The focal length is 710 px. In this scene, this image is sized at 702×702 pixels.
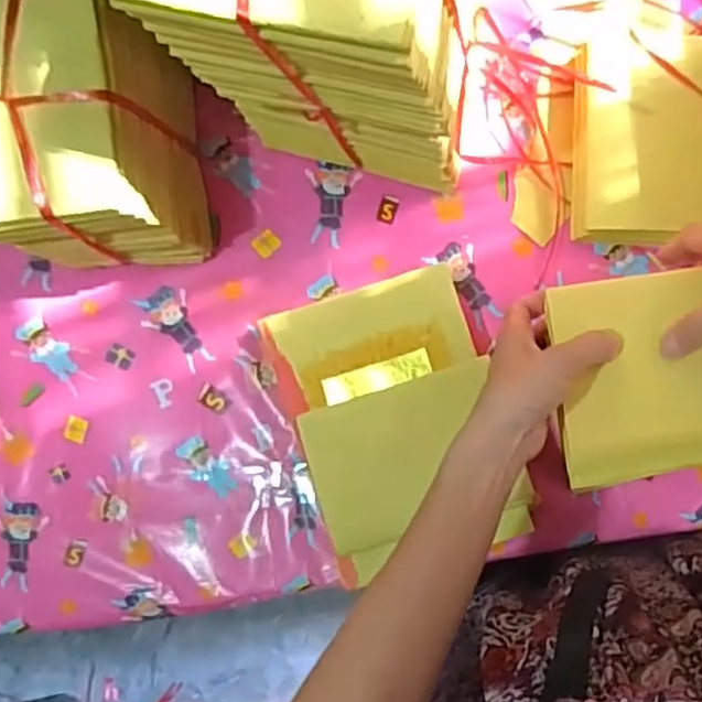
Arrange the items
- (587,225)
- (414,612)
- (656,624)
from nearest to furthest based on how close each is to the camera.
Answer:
(414,612) < (656,624) < (587,225)

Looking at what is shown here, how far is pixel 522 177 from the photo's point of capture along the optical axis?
0.605 meters

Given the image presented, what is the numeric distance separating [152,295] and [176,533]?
0.204 m

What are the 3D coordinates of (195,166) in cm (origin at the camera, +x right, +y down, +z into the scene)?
(-11.2, -14.2, 63.9)

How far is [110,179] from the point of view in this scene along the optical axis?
1.814 ft

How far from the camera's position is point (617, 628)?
0.404m

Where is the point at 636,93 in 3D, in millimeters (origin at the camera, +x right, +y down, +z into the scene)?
(229, -205, 552)

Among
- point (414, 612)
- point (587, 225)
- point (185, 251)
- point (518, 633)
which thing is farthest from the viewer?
point (185, 251)

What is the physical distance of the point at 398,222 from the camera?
629 millimetres

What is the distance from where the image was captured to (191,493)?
65.4cm

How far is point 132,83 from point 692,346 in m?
0.429

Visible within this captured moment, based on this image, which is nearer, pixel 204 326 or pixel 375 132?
pixel 375 132

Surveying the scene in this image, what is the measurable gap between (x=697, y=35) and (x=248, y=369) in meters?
0.462

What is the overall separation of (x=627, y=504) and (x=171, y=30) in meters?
0.459

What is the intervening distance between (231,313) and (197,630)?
0.997m

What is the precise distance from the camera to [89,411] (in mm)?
676

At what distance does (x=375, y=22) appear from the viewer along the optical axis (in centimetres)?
38.2

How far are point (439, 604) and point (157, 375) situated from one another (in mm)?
376

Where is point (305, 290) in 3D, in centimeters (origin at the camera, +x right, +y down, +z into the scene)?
(-3.0, -4.8, 64.4)

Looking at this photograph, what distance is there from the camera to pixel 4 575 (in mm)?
681

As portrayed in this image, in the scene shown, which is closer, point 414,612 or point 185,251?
point 414,612

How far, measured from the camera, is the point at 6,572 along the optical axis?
26.75 inches

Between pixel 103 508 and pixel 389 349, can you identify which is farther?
pixel 103 508
